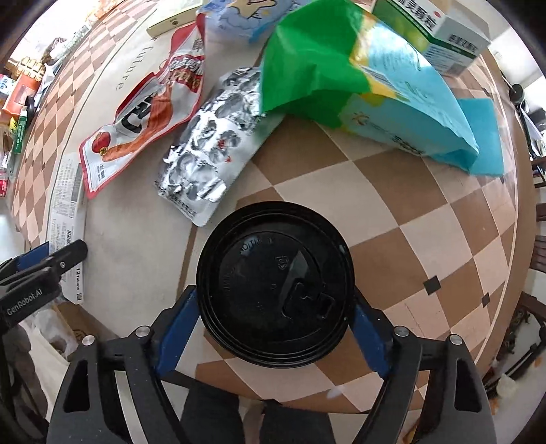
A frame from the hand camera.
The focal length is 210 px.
**Question:** How far from point (413,277) is point (437,269)? [mm]
**Answer:** 27 mm

**Question:** Estimate the camera's range to point (374,193). [mm]
**Answer:** 139 mm

**Question:** What is the depth value of point (423,253)? [mm]
**Answer:** 132 mm

**Question:** What distance separates point (449,195) from point (376,221)? [mm]
**Answer:** 81 mm

**Question:** distance camera point (437,269)
[mm]
**Answer:** 130 mm

**Question:** how far away is point (413,277) from the camera in this shot
[mm]
**Answer:** 133 mm

**Question:** Give me the depth of point (424,233). [mm]
**Answer:** 133 mm

